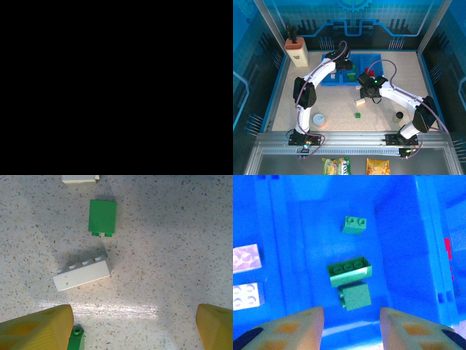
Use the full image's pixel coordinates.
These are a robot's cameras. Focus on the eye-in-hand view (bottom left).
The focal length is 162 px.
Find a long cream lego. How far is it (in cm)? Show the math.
Location: (82, 274)
Opposite edges: (54, 281), (107, 265)
Size in the image = √((107 - 54)² + (281 - 265)²) = 55 px
Physical size ≈ 6.3 cm
Distance = focal length · physical size / size in the image = 162 · 6.3 / 55 = 18.6 cm
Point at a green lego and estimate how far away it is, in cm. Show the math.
Location: (102, 216)
Opposite edges: (101, 232), (103, 200)
Size in the image = √((103 - 101)² + (232 - 200)²) = 32 px
Physical size ≈ 3.8 cm
Distance = focal length · physical size / size in the image = 162 · 3.8 / 32 = 19.2 cm
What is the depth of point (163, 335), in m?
0.226
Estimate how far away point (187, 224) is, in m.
0.212
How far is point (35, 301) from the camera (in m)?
0.215
